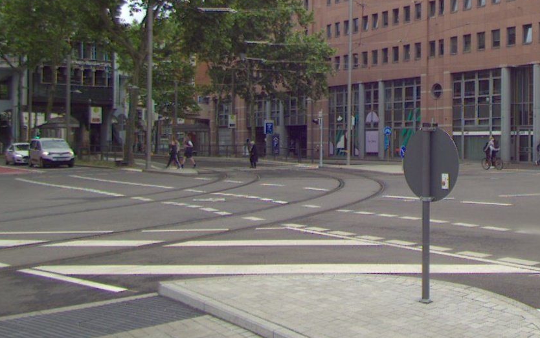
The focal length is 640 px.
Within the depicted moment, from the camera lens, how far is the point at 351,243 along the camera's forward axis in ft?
28.3

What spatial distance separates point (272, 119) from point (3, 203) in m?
56.9

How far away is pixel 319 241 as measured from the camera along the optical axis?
28.7 ft

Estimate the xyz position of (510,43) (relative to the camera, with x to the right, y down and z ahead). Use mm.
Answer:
(17091, -8525, 43099)

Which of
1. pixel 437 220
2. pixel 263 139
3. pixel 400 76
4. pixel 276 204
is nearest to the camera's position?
pixel 437 220

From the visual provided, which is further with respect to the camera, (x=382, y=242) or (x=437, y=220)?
(x=437, y=220)

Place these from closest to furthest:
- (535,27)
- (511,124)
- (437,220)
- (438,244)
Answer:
1. (438,244)
2. (437,220)
3. (535,27)
4. (511,124)

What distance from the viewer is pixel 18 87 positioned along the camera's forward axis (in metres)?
70.0

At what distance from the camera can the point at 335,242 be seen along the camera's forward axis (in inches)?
337

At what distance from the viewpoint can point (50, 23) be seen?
60.8 m

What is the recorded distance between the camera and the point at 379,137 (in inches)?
2198

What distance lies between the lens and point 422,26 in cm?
5060

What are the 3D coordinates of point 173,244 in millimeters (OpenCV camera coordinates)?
(-1250, 962, 8987)

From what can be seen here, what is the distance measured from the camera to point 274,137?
71.2 m

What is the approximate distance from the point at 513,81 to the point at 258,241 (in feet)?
132

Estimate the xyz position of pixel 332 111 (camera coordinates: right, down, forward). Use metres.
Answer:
(6.21, -5.41, 62.16)

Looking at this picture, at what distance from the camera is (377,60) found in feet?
182

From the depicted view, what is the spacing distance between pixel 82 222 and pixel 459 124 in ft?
134

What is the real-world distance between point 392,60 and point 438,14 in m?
6.05

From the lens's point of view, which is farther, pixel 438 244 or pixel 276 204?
pixel 276 204

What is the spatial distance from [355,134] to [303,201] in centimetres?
4615

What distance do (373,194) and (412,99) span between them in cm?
3785

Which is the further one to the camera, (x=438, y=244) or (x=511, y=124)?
(x=511, y=124)
